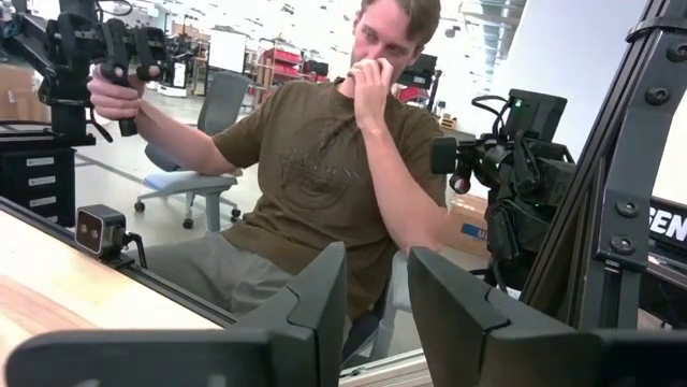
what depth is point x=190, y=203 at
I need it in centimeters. 242.3
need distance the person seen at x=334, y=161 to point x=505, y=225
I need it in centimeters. 30.8
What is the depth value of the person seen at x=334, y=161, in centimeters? 62.6
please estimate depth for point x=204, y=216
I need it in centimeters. 248.0
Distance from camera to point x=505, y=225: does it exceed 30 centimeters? Yes
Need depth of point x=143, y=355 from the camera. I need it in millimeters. 36
